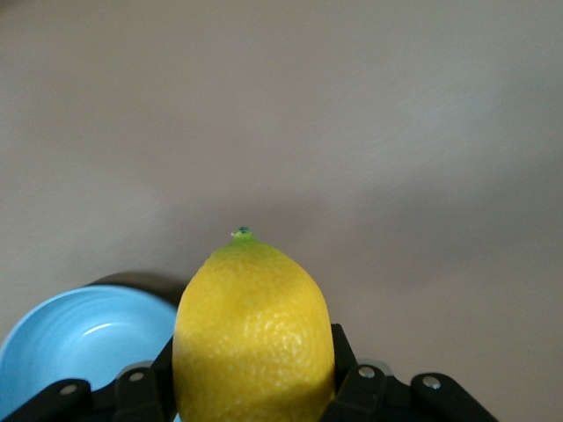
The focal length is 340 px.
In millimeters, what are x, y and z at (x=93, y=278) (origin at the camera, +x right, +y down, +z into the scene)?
(-163, 57, 291)

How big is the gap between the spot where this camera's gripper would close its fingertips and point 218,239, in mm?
129

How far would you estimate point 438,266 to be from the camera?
0.884 ft

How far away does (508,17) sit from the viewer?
0.812ft

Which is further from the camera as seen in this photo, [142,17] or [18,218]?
[18,218]

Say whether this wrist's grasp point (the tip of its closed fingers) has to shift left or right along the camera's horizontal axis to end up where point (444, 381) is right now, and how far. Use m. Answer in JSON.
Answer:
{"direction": "right", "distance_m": 0.060}

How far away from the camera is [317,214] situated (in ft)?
0.892

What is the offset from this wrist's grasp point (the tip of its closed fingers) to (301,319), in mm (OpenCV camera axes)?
(17, -21, -39)

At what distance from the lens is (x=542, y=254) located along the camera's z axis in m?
0.263

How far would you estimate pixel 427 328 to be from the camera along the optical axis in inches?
10.84

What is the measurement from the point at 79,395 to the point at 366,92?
24.9 centimetres

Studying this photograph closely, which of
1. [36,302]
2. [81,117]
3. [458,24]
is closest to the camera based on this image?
[458,24]

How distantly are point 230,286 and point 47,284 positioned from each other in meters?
0.252

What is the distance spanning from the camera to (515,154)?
0.257 m

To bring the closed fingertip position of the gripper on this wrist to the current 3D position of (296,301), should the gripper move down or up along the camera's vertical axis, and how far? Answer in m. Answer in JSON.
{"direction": "up", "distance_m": 0.026}

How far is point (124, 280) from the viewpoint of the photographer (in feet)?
0.947

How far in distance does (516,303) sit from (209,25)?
0.327 meters

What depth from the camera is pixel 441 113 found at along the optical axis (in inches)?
10.14

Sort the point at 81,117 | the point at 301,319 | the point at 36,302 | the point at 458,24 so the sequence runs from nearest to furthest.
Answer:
the point at 301,319 → the point at 458,24 → the point at 81,117 → the point at 36,302

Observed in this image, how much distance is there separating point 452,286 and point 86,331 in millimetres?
304

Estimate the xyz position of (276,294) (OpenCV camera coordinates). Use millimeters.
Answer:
(-3, 31, 127)

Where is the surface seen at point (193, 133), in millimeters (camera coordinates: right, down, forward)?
(-72, -63, 272)

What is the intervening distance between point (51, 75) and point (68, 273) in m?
0.166

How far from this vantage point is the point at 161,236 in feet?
0.927

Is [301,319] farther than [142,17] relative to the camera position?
No

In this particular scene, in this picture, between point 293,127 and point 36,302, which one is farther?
point 36,302

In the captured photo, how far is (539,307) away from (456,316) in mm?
64
